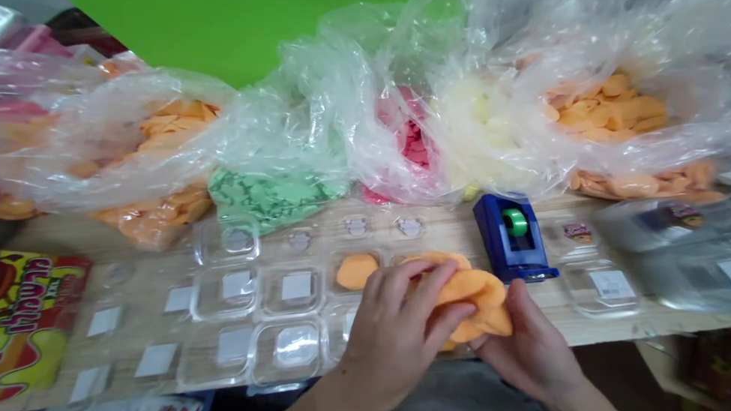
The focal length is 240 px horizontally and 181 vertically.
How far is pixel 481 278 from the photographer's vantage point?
17.5 cm

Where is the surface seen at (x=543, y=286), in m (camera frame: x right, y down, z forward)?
(0.239, 0.145, 0.287)

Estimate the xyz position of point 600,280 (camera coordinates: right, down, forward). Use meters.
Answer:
(0.284, 0.122, 0.249)

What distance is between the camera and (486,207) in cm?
29.9

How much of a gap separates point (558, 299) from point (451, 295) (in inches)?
8.29

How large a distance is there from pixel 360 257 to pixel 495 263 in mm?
189

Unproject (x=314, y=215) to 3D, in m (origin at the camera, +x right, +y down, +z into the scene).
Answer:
(-0.079, 0.022, 0.402)

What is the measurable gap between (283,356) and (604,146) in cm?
53.8

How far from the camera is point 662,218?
9.12 inches

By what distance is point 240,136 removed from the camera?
36.9 centimetres

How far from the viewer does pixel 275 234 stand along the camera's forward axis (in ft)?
1.314

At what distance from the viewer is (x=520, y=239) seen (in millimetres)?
267

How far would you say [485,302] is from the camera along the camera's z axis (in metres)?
0.171

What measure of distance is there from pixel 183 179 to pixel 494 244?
47.2 cm

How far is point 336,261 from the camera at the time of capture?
361 mm

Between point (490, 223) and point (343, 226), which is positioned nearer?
point (490, 223)

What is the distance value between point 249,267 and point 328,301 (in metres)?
0.134

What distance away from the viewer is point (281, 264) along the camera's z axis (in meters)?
0.361

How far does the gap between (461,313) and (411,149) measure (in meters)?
0.341
